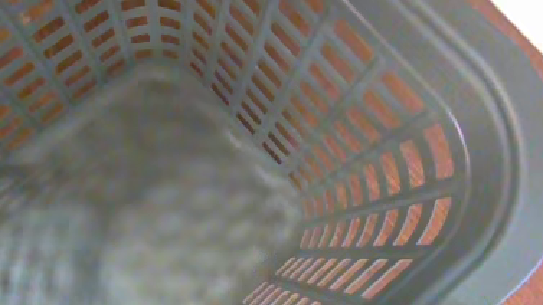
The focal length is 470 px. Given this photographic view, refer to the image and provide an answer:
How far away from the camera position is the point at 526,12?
54.0 centimetres

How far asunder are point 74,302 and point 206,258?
0.399 feet

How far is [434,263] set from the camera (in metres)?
0.196

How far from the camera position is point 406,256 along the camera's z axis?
0.738 feet

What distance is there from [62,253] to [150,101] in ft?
0.528

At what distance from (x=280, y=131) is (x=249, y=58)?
68 millimetres

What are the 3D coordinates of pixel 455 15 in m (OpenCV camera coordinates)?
(0.073, -0.055, 0.205)

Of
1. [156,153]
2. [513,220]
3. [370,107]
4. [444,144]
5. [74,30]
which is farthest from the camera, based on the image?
[156,153]

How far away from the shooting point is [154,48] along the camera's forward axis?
42.0 cm

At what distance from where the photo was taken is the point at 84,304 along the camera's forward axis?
0.379 meters

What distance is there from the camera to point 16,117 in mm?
362

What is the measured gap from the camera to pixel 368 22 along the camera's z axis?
229 mm

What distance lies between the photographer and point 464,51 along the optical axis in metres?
0.204

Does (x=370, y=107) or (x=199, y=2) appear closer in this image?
(x=370, y=107)

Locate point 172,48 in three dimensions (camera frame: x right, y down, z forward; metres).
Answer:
(-0.090, -0.093, 0.418)

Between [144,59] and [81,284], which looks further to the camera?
[144,59]

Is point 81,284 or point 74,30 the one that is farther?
point 81,284

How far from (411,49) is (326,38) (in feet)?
0.172

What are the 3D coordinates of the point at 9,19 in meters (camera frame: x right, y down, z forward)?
(-0.166, -0.085, 0.283)

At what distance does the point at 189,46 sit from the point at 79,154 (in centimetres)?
14.0

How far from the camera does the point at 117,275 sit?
1.279 feet

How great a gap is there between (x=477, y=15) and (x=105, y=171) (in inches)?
12.60

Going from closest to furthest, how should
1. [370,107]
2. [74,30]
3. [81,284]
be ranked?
[370,107], [74,30], [81,284]
